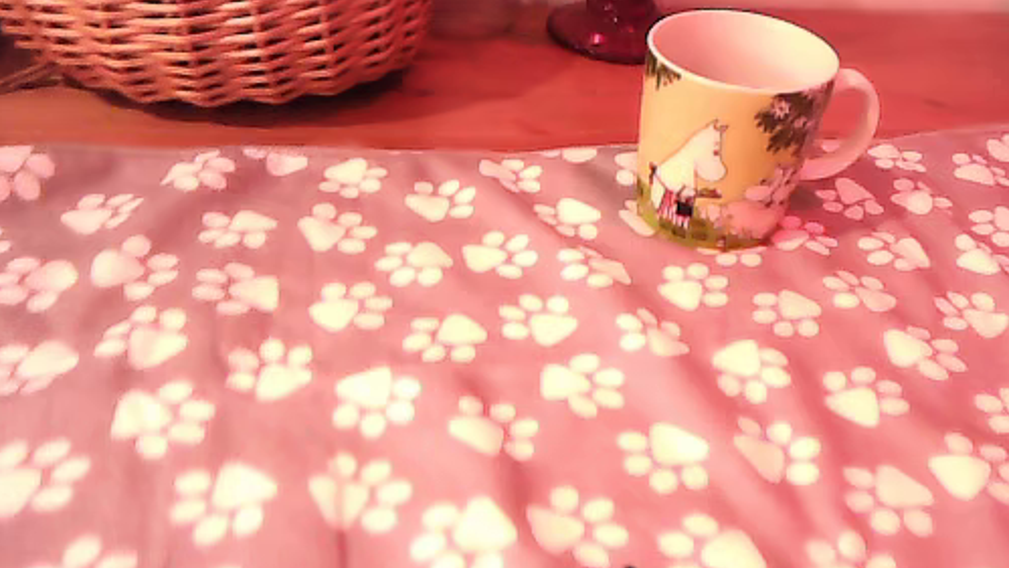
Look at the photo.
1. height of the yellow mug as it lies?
0.077 metres
